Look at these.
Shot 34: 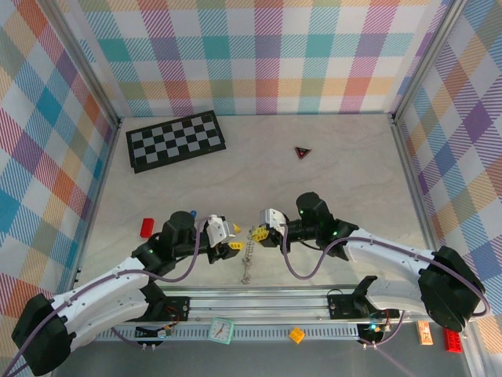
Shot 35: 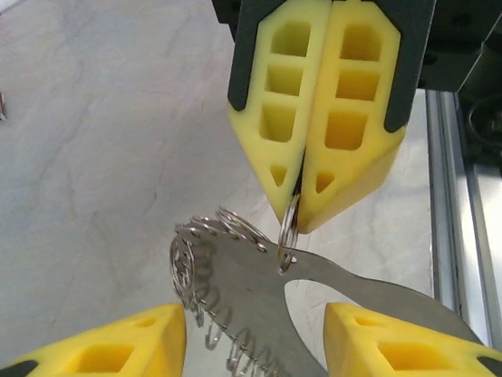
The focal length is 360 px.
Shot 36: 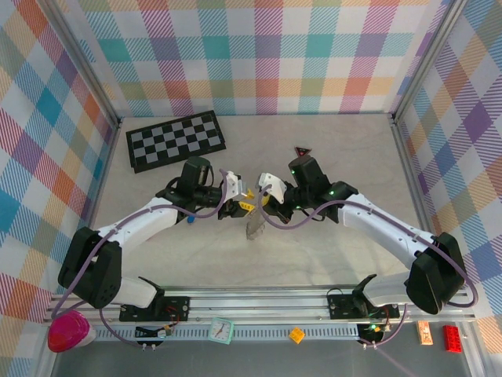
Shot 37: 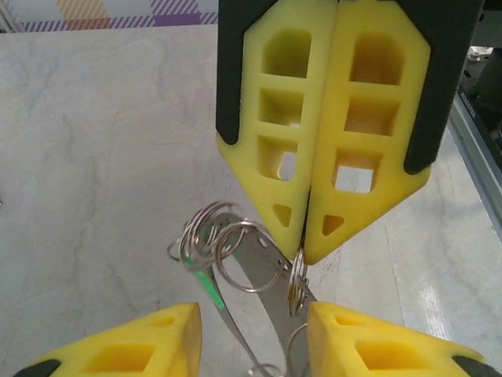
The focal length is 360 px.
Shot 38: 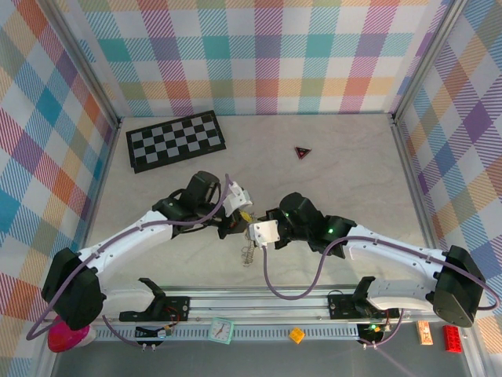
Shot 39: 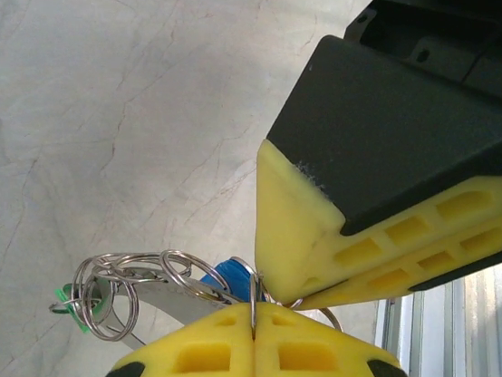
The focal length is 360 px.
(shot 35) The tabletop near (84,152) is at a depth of 37 centimetres.
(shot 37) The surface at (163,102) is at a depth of 45 centimetres.
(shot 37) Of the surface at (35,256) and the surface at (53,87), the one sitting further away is the surface at (53,87).
